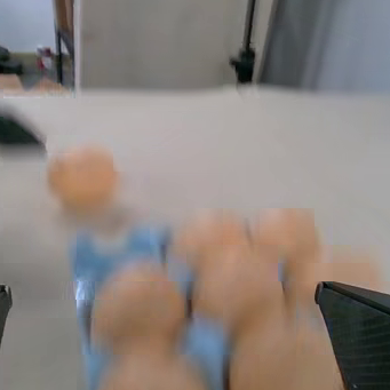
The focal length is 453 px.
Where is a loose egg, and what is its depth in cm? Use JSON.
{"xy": [84, 177], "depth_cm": 31.7}
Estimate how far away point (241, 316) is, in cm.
18.6
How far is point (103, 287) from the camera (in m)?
0.20
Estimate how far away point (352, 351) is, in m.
0.09
